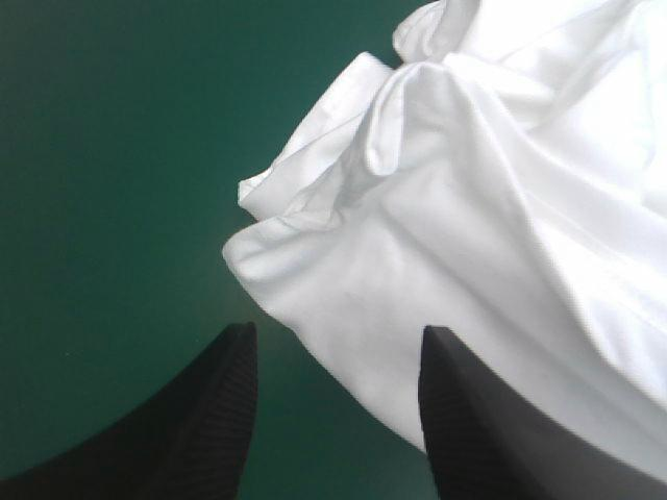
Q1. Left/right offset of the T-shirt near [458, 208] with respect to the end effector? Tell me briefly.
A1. Close to 2.1 inches right.

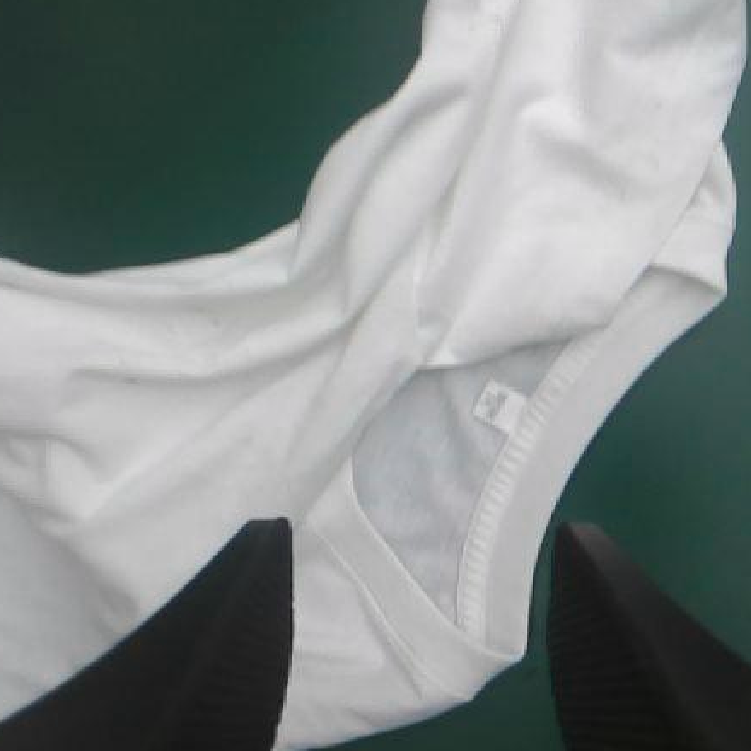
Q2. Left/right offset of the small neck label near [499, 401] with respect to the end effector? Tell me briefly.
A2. Close to 1.2 inches right.

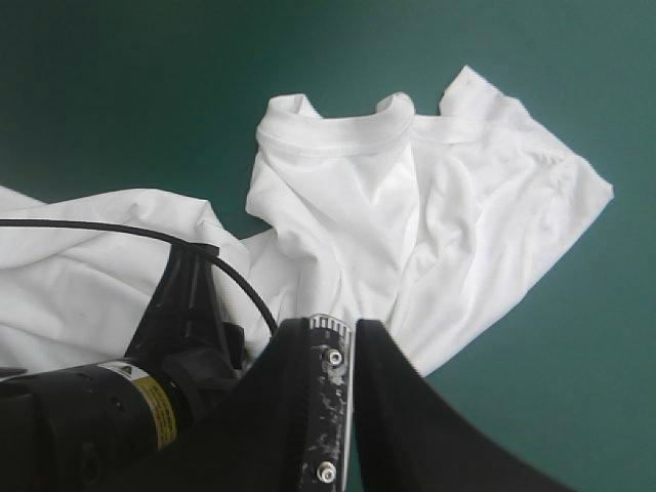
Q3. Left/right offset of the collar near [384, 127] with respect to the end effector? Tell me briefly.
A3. Close to 1.6 inches right.

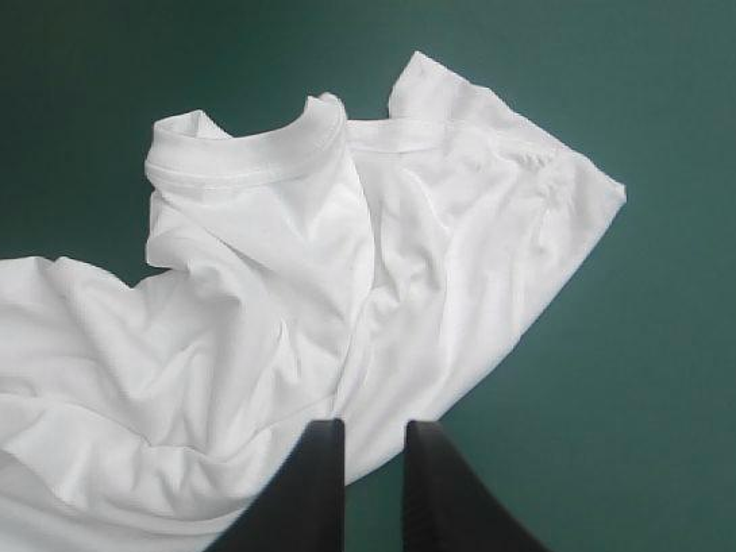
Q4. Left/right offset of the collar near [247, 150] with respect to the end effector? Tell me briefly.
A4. Close to 2.6 inches left.

